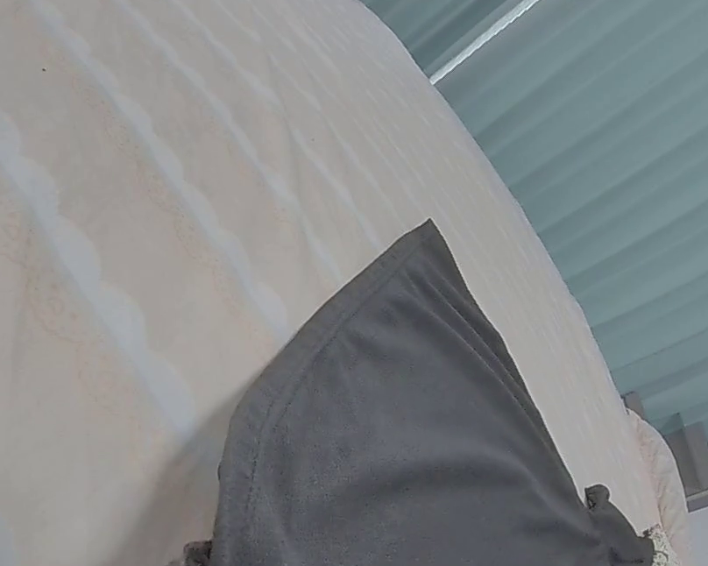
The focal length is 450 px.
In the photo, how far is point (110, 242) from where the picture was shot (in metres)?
0.152

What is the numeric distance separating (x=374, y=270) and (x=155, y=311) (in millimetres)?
172

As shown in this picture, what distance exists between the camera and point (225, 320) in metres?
0.183

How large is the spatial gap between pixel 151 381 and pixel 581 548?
0.433 metres

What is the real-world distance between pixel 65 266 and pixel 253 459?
0.094m

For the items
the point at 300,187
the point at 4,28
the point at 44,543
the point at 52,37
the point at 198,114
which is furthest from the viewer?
the point at 300,187

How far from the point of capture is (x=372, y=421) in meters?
0.219

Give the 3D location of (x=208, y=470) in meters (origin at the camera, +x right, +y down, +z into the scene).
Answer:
(-0.046, 0.063, 0.140)

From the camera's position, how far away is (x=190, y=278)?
0.582ft

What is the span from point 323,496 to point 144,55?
256 mm

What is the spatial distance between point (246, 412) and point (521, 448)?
283 mm

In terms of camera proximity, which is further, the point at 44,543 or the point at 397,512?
the point at 397,512

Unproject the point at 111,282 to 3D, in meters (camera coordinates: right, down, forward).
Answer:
(-0.083, -0.002, 0.144)

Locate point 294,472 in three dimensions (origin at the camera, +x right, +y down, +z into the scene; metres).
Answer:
(-0.020, 0.071, 0.163)

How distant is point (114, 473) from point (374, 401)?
0.142 m

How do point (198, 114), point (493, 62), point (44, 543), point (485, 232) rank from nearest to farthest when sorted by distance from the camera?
1. point (44, 543)
2. point (198, 114)
3. point (485, 232)
4. point (493, 62)

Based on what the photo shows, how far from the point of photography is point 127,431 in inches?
4.80

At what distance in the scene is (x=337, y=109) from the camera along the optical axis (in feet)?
1.495

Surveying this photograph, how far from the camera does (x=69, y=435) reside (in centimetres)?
10.6

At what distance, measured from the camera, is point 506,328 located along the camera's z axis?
1.789 feet

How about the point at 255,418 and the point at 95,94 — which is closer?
the point at 255,418

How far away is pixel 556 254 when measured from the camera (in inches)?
66.74
